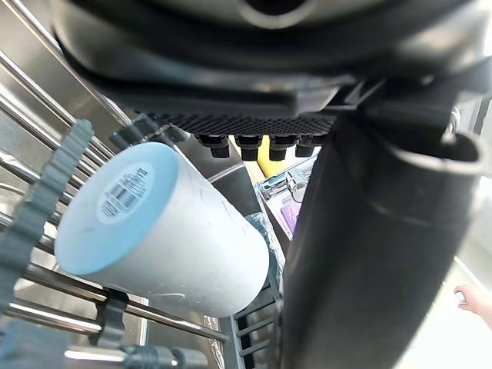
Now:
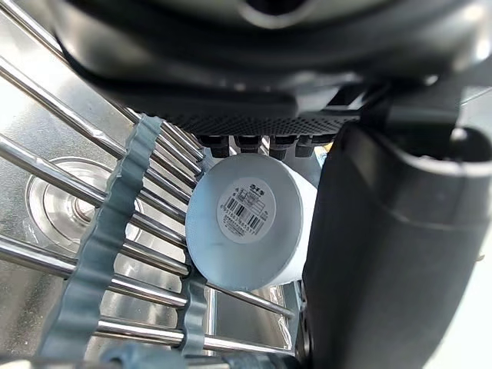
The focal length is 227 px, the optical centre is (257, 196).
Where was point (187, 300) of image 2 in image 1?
[101, 327]
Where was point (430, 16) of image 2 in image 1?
on the gripper
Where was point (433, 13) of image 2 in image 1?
on the gripper
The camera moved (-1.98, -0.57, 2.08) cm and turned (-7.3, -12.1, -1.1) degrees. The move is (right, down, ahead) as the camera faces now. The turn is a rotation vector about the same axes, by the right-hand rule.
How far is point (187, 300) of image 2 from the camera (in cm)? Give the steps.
Same point in image 1: (101, 327)
Lens distortion: small
Corrected for the turn = (101, 327) rotated by (7.3, 12.1, 1.1) degrees = (168, 277)
Parallax in y = 277 − 300 = -23 px
Pixels from centre = 277 − 196 = 81 px
Depth = (focal length × move down − pixels from centre × move ahead) / parallax = (227 × (-0.57) − 81 × 2.08) / (-23) = (-129.39 − 168.48) / (-23) = -297.87 / (-23) = 13.0 cm
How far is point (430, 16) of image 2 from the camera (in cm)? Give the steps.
Same point in image 1: it moves with the camera, so can't triangulate
Estimated depth ≈ 3.7 cm
